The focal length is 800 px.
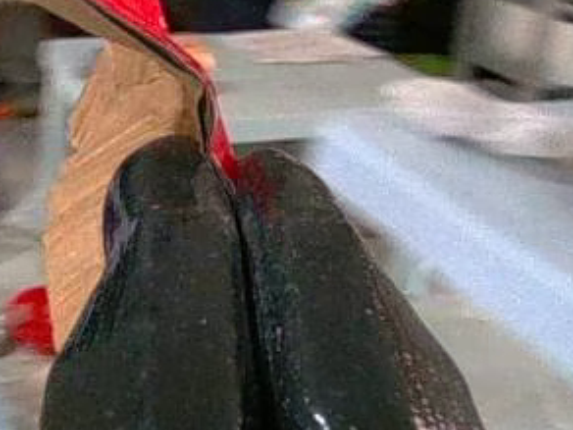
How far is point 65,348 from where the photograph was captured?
65 millimetres

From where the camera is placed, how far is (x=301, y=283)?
2.70 inches

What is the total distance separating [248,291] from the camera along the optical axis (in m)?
0.070

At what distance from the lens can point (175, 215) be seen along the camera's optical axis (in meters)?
0.074

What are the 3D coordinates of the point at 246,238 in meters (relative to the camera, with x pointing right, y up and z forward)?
(-0.004, -0.002, 0.076)

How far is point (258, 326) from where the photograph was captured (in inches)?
2.66

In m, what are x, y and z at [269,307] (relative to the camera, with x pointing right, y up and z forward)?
(-0.002, -0.008, 0.068)

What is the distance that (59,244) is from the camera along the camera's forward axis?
0.144 m

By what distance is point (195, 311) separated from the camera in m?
0.064

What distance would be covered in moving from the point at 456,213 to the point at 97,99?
38.1 cm

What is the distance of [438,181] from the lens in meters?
0.523

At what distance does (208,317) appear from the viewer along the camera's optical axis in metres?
0.065

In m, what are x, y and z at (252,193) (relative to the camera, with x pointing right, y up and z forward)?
(-0.004, 0.002, 0.083)
